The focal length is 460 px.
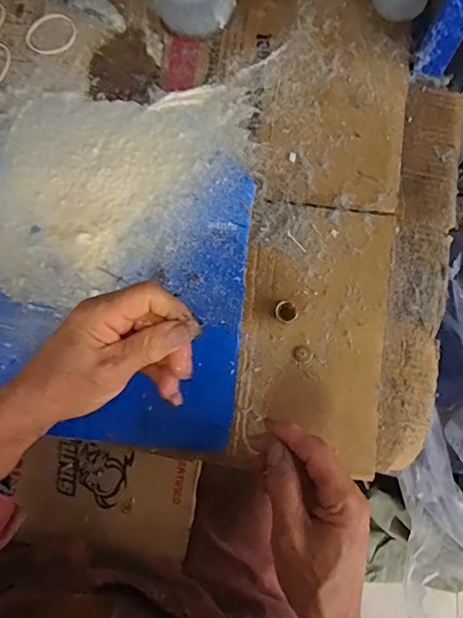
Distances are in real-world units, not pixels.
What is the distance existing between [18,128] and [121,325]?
0.925 ft

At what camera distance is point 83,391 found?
0.990ft

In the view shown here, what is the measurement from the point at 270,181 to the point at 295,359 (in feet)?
0.56

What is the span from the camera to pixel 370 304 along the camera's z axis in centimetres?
41.5

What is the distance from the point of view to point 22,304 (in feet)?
1.42

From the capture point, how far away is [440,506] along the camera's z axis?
2.066 ft

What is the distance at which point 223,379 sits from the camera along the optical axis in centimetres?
40.9

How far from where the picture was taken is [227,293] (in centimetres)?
42.1

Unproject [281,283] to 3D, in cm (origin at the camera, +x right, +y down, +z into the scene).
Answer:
(4.6, -2.3, 42.2)

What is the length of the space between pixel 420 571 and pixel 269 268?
522mm

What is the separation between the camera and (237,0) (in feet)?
1.56

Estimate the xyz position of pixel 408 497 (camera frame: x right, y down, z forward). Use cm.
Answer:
(24.8, 26.5, 64.1)

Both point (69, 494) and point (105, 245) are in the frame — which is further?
point (69, 494)

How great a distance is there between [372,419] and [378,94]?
311mm

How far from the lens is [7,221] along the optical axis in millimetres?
442

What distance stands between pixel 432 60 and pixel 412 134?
67 mm

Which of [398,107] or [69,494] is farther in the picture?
[69,494]

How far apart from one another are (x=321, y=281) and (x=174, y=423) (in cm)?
18.5

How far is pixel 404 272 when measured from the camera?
42.6 centimetres

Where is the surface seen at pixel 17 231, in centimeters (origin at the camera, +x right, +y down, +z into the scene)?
(-20.6, -7.5, 44.0)

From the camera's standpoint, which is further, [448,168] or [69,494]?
[69,494]
